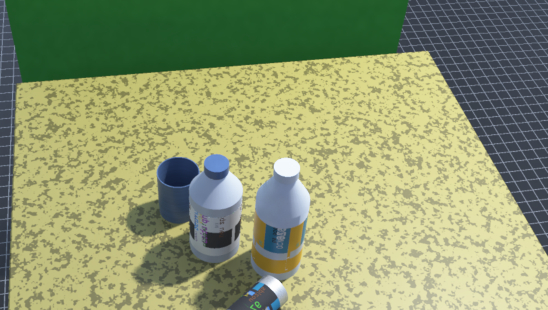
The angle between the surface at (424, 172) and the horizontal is 0 degrees.
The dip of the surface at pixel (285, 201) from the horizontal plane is 61 degrees.
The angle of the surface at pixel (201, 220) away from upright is 0 degrees.
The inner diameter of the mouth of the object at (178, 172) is 54 mm.
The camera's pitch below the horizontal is 45 degrees.
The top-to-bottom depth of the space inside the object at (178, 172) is 71 mm.
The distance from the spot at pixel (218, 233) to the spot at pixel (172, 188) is 88 mm.
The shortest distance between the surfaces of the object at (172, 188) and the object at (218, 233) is 16 mm.
